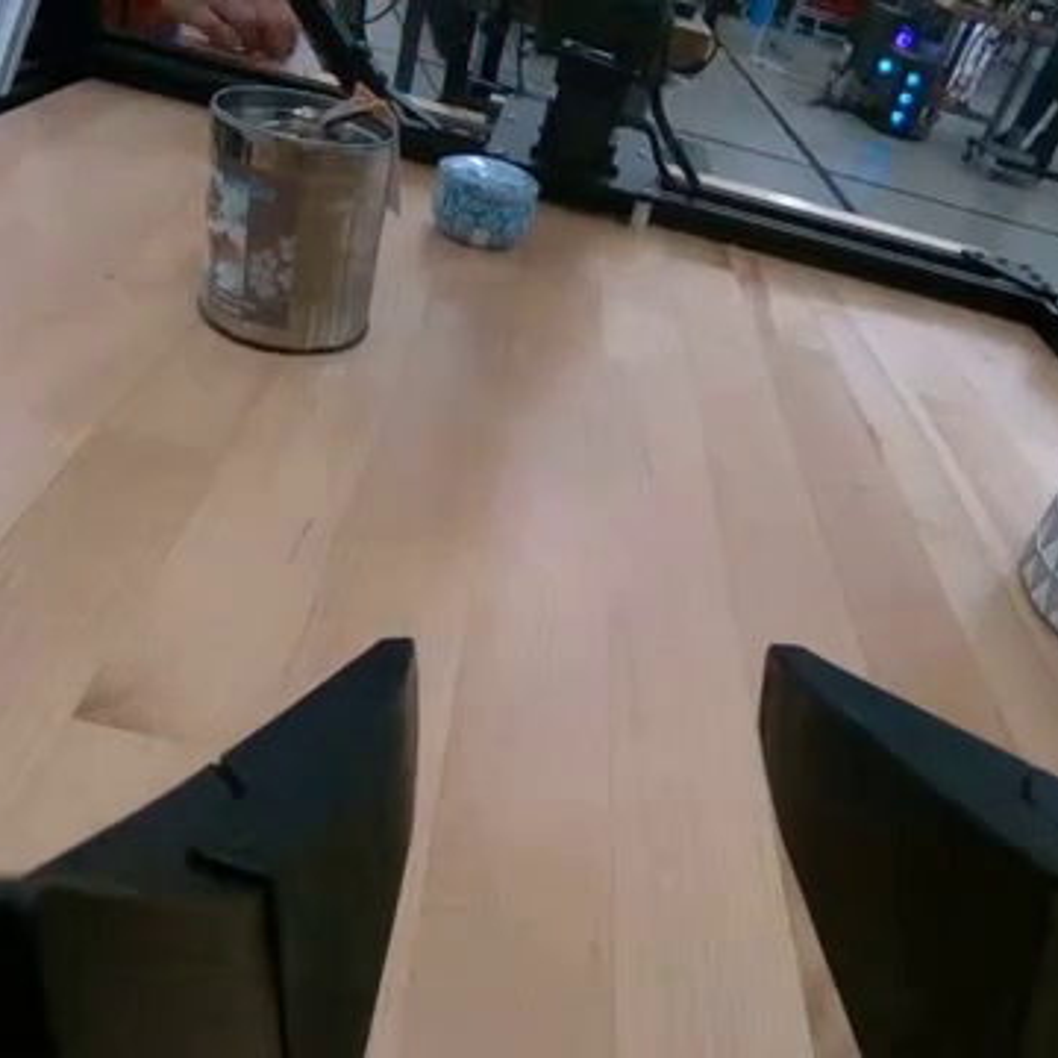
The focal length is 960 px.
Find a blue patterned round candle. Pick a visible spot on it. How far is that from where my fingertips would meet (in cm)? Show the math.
Where the fingertips would meet: pixel (602, 685), depth ≈ 10.9 cm
Blue patterned round candle: pixel (486, 195), depth ≈ 55.3 cm
Forward = object depth - fingertip depth = 55.3 - 10.9 = 44.4 cm
Right of the fingertips ≈ -2.4 cm
Down from the fingertips ≈ -20.7 cm
Total distance = √(forward² + right² + down²) = √(44.4² + (-2.4)² + (-20.7)²) = 49.0 cm
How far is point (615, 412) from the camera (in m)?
0.443
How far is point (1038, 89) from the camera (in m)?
4.293
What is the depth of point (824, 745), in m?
0.090
